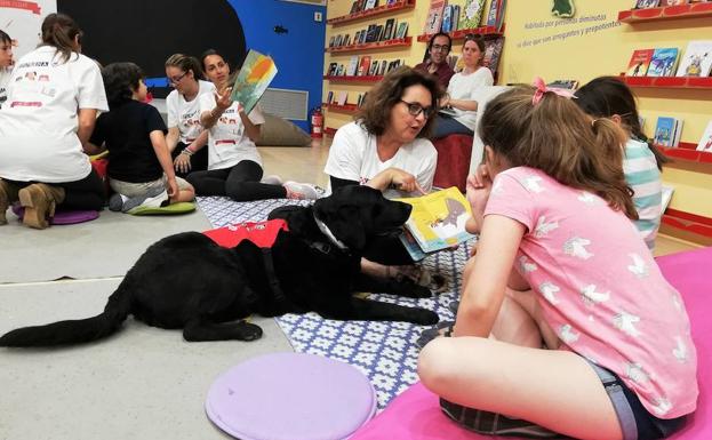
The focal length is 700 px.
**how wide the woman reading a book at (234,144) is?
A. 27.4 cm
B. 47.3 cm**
B

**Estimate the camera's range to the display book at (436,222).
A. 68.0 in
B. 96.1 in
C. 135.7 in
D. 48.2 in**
B

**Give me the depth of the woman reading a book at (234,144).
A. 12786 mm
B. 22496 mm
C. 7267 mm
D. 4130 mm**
D

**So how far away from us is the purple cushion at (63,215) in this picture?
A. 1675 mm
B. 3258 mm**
B

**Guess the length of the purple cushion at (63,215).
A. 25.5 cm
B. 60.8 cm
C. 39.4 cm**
C

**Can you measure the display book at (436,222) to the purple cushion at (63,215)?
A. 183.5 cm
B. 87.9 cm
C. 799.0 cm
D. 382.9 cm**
A

